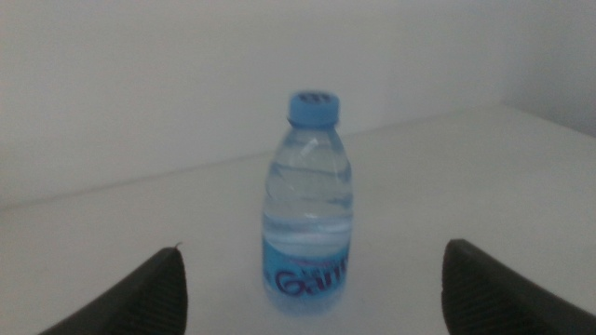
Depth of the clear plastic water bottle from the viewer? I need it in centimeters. 26.3
